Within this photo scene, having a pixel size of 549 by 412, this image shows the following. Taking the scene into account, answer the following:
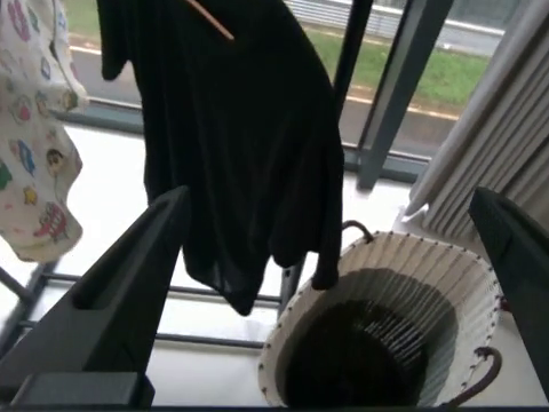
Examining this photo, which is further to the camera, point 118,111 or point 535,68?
point 118,111

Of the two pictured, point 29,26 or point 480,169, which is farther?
point 480,169

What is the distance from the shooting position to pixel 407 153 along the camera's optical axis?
1.531 m

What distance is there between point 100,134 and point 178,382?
1007 mm

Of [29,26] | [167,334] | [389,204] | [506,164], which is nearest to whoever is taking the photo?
[29,26]

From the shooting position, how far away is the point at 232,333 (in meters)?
1.082

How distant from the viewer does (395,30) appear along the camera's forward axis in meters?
0.877

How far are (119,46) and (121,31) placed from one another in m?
0.021

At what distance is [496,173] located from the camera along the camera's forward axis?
2.500ft

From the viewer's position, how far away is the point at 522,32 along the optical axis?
2.023 ft

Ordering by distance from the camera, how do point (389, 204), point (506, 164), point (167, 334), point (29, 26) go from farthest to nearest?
1. point (389, 204)
2. point (167, 334)
3. point (506, 164)
4. point (29, 26)

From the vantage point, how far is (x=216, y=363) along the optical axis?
1.030 m

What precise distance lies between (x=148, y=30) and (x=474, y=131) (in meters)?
0.639

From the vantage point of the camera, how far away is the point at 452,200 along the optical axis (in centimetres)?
87.0

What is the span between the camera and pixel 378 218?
4.644ft

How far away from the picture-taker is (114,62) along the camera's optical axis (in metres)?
0.547

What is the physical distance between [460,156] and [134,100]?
1275 mm

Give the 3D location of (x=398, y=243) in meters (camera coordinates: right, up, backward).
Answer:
(0.274, -0.081, -0.793)

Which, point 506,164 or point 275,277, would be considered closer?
point 506,164

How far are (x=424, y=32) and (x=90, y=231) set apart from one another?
1.113 metres

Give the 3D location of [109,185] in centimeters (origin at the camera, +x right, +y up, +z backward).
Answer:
(-58.1, 7.1, -134.5)

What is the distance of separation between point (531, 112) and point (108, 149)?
4.514 ft

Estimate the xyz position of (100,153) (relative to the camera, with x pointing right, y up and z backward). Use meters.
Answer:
(-0.653, 0.197, -1.433)
